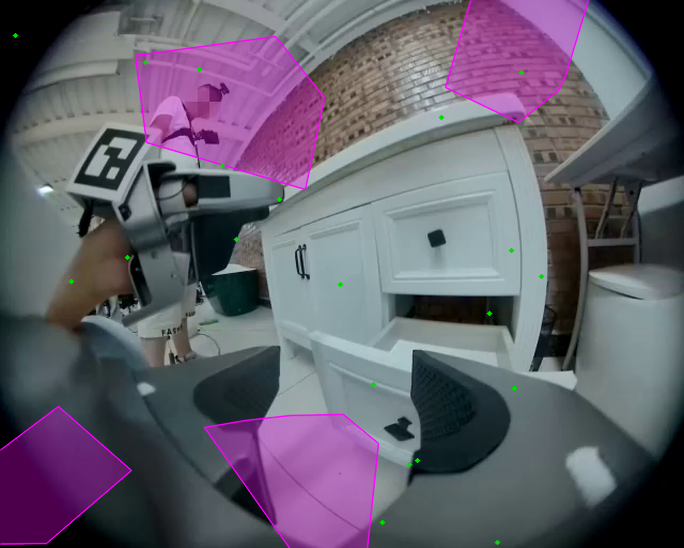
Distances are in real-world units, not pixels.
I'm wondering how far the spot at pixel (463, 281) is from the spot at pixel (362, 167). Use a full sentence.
The real-world distance between the spot at pixel (362, 167) and the spot at pixel (463, 281) is approximately 335 millimetres.
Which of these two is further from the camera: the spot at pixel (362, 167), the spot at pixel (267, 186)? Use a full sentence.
Of the spot at pixel (362, 167) and the spot at pixel (267, 186), the one farther from the camera is the spot at pixel (362, 167).
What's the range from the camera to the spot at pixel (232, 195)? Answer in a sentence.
The camera's distance to the spot at pixel (232, 195) comes out to 100 millimetres.
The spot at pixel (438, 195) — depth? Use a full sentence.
Looking through the camera, the spot at pixel (438, 195) is about 266 millimetres away.
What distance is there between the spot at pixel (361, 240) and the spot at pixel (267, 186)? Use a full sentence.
The real-world distance between the spot at pixel (361, 240) and the spot at pixel (267, 186) is approximately 296 millimetres.
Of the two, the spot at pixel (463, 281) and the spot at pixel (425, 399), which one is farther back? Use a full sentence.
Out of the spot at pixel (463, 281) and the spot at pixel (425, 399), the one further from the camera is the spot at pixel (463, 281).
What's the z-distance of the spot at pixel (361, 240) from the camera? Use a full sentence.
From the viewpoint of this photo, the spot at pixel (361, 240) is 395 millimetres away.
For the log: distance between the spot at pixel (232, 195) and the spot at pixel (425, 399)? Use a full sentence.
The direct distance between the spot at pixel (232, 195) and the spot at pixel (425, 399) works out to 178 millimetres.
